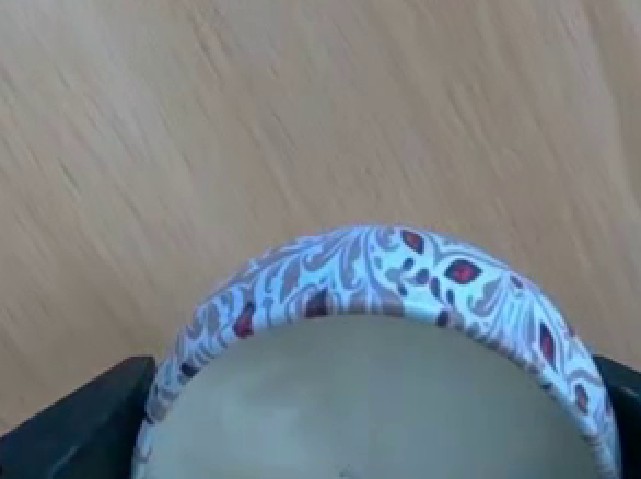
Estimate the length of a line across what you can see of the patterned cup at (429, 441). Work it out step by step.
True span ≈ 5.6 cm
Edge pixels: (136, 441), (618, 441)
Span in pixels = 618 − 136 = 482 px
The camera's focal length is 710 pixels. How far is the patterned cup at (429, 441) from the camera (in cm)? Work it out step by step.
Distance = focal length × true span / span in pixels = 710 × 5.6 / 482 = 8.2 cm
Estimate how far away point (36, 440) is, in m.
0.076
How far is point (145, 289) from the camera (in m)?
0.140
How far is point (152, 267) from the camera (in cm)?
13.9
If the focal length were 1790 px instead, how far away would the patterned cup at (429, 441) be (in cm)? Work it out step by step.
Distance = focal length × true span / span in pixels = 1790 × 5.6 / 482 = 20.8 cm
